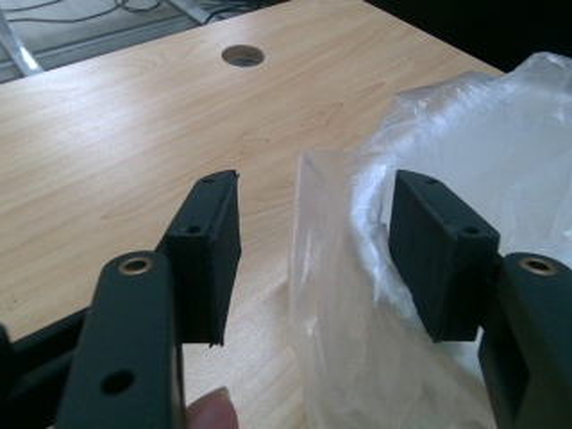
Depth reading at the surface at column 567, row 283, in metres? 0.066 m
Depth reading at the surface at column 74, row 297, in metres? 0.246 m
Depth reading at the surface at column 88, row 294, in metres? 0.249 m
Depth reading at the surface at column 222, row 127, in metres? 0.362 m
